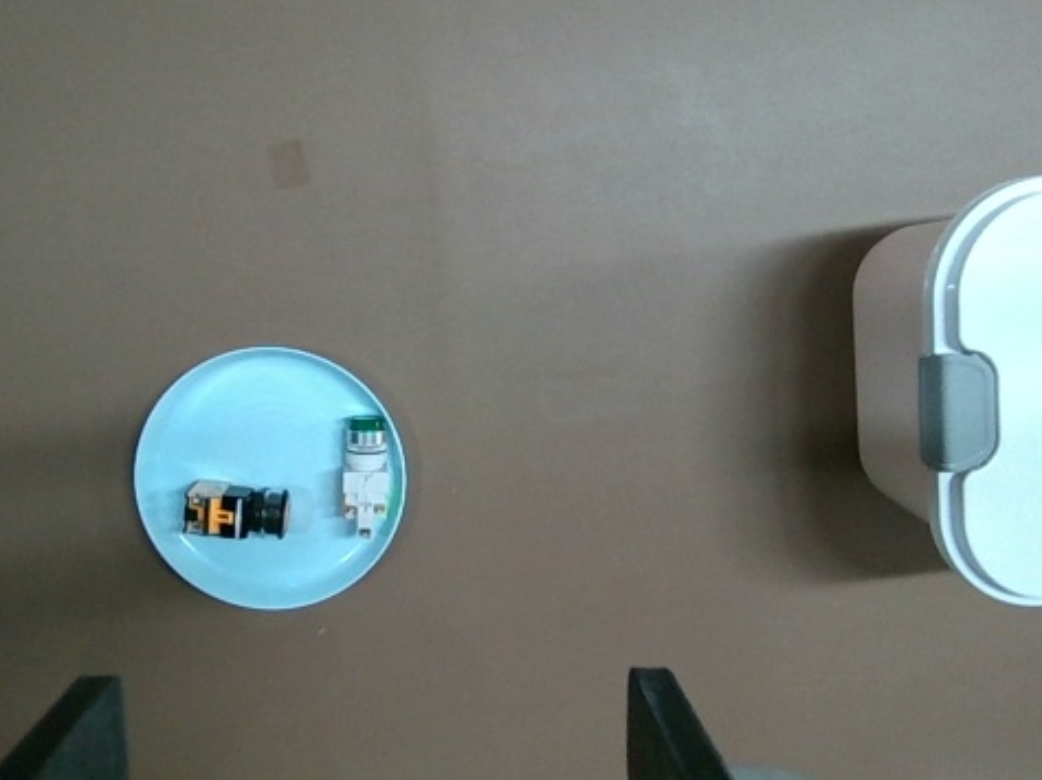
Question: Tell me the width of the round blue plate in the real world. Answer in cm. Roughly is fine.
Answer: I'd estimate 19 cm.

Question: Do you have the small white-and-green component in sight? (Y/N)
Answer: Y.

